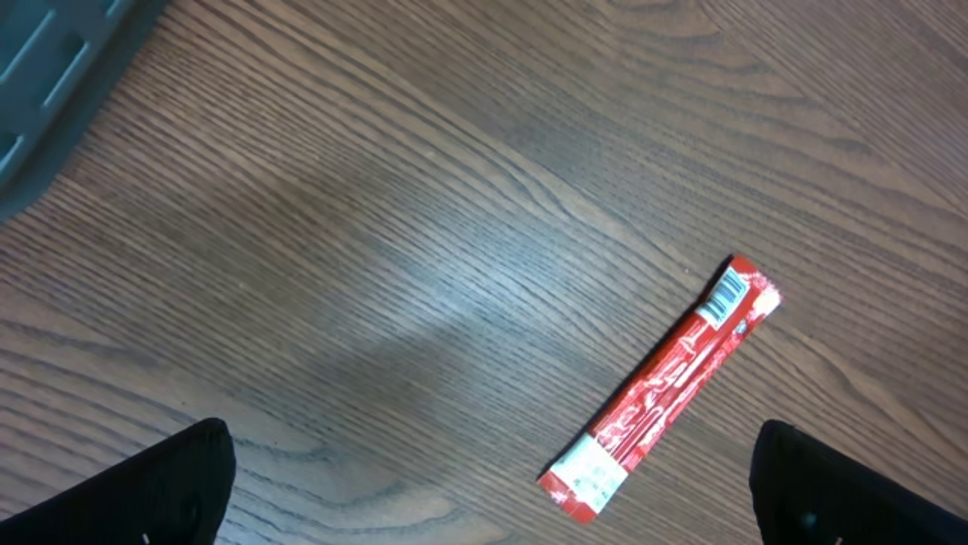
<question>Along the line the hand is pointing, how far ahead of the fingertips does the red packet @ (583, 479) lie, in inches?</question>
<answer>3.8 in</answer>
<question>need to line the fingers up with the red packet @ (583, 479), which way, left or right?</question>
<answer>Right</answer>
